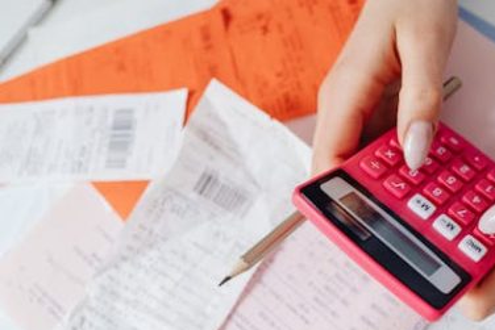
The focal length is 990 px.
the pencil at x=294, y=221 to the pink calculator at x=412, y=216 dist (centimeters) = 6.0
the pencil at x=294, y=221 range from camera (centimeters) = 46.3
